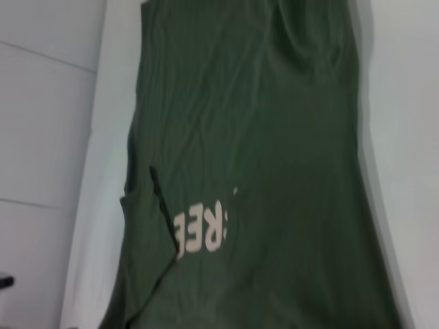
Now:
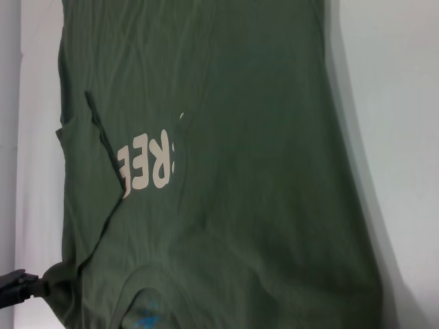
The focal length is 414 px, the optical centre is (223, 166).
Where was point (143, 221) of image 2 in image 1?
[194, 280]
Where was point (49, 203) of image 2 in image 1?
[103, 262]
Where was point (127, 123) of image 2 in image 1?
[186, 194]
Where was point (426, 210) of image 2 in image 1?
out of view
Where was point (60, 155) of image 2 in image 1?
[120, 220]
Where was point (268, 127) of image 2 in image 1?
[307, 204]
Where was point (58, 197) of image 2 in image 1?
[113, 257]
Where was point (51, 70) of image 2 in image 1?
[119, 146]
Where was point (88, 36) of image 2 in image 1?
[157, 121]
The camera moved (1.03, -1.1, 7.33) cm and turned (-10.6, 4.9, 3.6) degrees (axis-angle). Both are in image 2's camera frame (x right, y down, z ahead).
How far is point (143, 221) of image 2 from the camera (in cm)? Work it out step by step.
Same point in image 1: (194, 280)
Lens distortion: small
Without the rotation = (194, 280) rotated by (10.6, -4.9, -3.6) degrees = (164, 204)
Shift in x = 164 - 143 = 21 px
Pixels from centre = 164 - 223 = -59 px
Depth = (focal length * move right - pixels from centre * move ahead) / shift = (414 * 1.03 - (-59) * 7.33) / 21 = (426.42 - (-432.47)) / 21 = 858.89 / 21 = 40.9 cm
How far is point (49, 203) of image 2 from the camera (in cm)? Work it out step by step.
Same point in image 1: (103, 262)
Lens distortion: small
Without the rotation = (103, 262) rotated by (10.6, -4.9, -3.6) degrees = (71, 194)
Shift in x = 71 - 49 = 22 px
Pixels from centre = 71 - 223 = -152 px
Depth = (focal length * move right - pixels from centre * move ahead) / shift = (414 * 1.03 - (-152) * 7.33) / 22 = (426.42 - (-1114.16)) / 22 = 1540.58 / 22 = 70.0 cm
